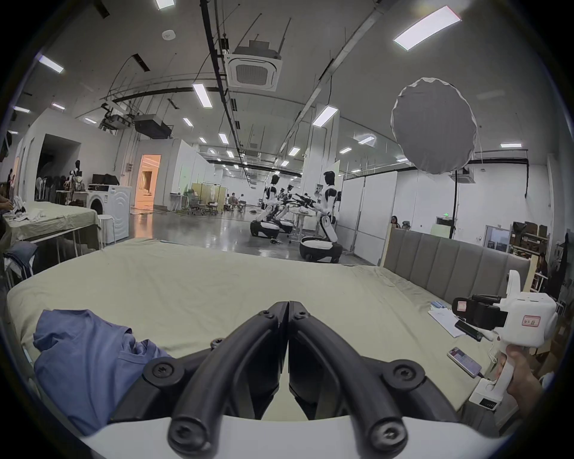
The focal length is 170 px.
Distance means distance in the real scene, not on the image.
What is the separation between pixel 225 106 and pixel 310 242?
474.9 centimetres

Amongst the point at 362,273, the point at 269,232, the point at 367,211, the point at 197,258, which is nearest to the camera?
the point at 197,258

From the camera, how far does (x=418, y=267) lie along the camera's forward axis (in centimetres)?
90.2

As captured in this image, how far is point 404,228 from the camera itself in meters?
4.66

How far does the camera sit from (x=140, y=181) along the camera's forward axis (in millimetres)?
5454

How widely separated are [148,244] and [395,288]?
153.3 cm

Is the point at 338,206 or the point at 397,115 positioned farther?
the point at 338,206

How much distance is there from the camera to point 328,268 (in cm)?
108.8

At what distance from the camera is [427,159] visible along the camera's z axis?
1.03 meters

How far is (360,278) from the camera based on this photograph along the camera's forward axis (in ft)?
3.16

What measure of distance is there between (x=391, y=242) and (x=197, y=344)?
4.647 feet

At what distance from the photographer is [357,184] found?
3736mm

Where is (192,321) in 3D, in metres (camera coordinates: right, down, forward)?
(-0.262, 0.253, 0.377)

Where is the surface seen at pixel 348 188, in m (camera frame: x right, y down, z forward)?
(1.576, -1.079, 4.137)

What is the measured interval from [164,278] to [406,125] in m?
1.97

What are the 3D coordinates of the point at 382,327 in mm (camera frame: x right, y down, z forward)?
(335, 340, 471)

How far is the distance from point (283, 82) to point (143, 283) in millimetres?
6679

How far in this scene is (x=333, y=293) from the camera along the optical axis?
0.73 m

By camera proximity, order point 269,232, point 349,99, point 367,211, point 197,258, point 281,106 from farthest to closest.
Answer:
1. point 281,106
2. point 349,99
3. point 269,232
4. point 367,211
5. point 197,258

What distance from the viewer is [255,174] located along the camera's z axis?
8.02 meters

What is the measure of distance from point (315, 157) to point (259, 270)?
6.24 metres

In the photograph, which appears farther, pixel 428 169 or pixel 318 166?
pixel 318 166

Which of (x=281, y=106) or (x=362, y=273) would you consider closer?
(x=362, y=273)
